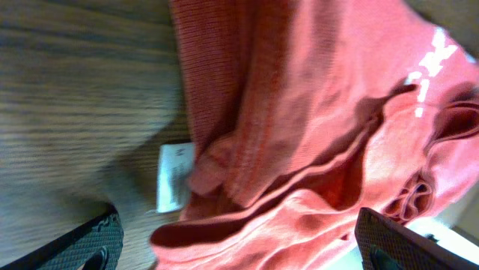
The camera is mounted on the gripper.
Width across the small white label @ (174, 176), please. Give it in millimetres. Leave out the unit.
12
